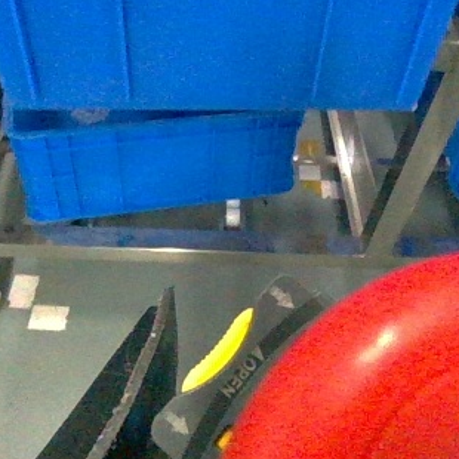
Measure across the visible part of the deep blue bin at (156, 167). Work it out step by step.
Real span ≈ 39.8 cm
Edges: (19, 165), (293, 169)
Span in the image = sqrt((293 - 19)^2 + (169 - 165)^2) = 274 px
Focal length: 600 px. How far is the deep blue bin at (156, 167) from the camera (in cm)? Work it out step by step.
Depth = focal length * real span / span in the image = 600 * 39.8 / 274 = 87.2 cm
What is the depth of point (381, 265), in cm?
92.0
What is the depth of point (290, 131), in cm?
87.8
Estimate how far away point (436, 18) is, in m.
0.405
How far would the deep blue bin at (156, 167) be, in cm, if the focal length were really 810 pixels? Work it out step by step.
Depth = focal length * real span / span in the image = 810 * 39.8 / 274 = 117.7 cm
